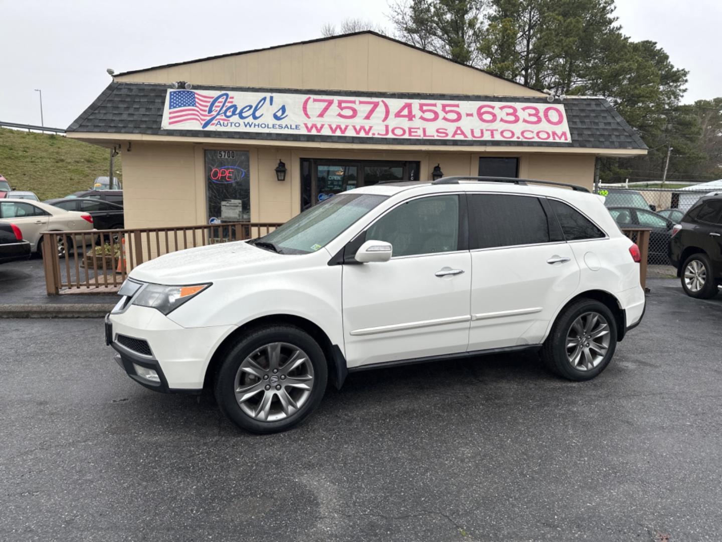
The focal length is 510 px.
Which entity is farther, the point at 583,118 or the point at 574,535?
the point at 583,118

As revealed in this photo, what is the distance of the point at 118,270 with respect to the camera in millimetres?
9898

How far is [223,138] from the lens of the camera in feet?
30.2

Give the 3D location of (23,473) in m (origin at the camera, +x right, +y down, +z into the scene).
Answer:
(-2.06, 1.24, 3.10)

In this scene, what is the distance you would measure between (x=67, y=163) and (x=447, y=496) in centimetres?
4618

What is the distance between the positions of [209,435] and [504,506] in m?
2.04

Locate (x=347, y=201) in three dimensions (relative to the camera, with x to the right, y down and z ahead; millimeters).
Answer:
(-122, -609, 4484)

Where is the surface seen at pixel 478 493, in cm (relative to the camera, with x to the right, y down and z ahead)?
(68, 129, 296)

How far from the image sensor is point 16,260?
366 inches

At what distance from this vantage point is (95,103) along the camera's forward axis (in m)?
9.27

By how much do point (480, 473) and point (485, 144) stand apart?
306 inches

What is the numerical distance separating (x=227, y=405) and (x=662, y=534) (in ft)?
8.69

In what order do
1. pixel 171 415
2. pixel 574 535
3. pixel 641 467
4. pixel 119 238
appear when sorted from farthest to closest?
1. pixel 119 238
2. pixel 171 415
3. pixel 641 467
4. pixel 574 535

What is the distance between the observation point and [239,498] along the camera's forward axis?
9.48 feet

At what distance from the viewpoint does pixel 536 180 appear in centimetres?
463

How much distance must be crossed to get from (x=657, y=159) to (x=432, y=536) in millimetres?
56636

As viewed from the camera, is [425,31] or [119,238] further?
[425,31]

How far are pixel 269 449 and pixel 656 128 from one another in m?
37.6

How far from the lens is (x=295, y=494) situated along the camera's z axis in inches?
116

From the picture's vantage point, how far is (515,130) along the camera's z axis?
9953 mm

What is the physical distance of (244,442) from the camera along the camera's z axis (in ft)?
11.5

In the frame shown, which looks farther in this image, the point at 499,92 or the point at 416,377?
the point at 499,92

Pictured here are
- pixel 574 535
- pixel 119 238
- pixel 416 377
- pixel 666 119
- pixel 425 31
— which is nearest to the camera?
pixel 574 535
